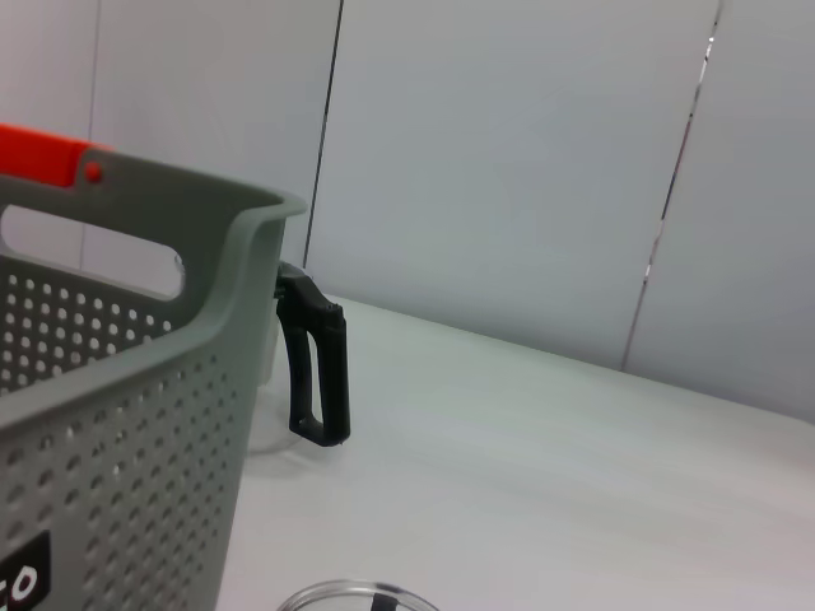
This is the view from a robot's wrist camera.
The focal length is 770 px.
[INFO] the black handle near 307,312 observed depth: 47 cm.
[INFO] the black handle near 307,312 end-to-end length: 11 cm.
